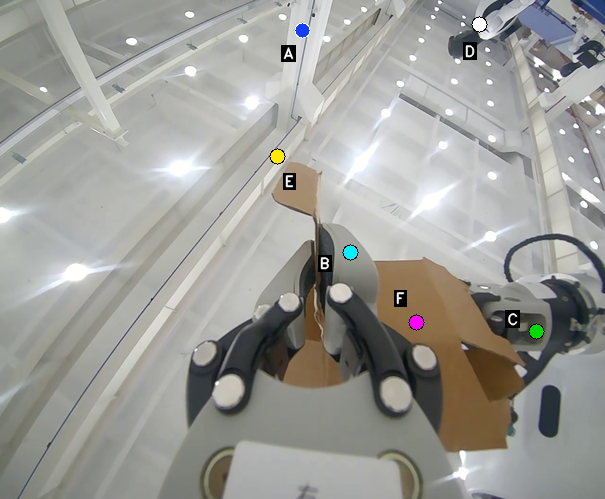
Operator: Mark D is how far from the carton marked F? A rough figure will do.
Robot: 230 centimetres
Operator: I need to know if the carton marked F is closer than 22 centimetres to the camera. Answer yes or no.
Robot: Yes
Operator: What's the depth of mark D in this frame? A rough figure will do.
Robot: 145 centimetres
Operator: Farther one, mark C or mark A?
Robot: Mark A
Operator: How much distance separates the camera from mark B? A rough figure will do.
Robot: 10 centimetres
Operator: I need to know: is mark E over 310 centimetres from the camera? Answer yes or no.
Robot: Yes
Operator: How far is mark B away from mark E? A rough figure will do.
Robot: 475 centimetres
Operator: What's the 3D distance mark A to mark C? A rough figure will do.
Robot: 600 centimetres
